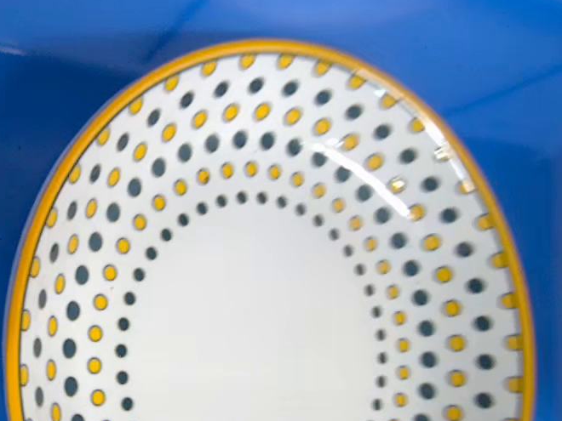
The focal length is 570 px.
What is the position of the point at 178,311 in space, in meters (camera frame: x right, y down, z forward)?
(-0.037, 0.035, 0.211)

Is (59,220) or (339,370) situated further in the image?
(339,370)

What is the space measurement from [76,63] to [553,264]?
0.884 feet

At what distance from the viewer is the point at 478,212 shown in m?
0.263

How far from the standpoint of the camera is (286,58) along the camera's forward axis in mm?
223

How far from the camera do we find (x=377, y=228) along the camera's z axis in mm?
266

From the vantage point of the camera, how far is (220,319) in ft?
0.727

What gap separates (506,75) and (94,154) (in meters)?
0.174

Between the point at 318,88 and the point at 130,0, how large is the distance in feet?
0.259

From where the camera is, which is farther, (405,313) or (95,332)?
(405,313)

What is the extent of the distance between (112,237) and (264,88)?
2.96 inches

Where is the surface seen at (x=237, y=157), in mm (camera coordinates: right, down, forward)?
(-18, -19, 234)

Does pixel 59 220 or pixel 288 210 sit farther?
pixel 288 210

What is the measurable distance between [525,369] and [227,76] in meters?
0.156

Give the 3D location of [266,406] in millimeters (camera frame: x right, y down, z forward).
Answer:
(-5, 71, 226)

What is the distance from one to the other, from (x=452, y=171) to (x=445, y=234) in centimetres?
2.4

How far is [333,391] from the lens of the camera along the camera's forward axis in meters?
0.245

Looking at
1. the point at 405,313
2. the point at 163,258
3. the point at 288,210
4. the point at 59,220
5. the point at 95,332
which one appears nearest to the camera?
the point at 59,220

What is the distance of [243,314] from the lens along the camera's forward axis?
8.95 inches

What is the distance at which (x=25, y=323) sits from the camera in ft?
0.504

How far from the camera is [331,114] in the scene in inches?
9.68

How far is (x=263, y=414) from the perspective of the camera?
22.5 cm

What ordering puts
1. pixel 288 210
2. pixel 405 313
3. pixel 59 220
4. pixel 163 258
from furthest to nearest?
pixel 405 313, pixel 288 210, pixel 163 258, pixel 59 220
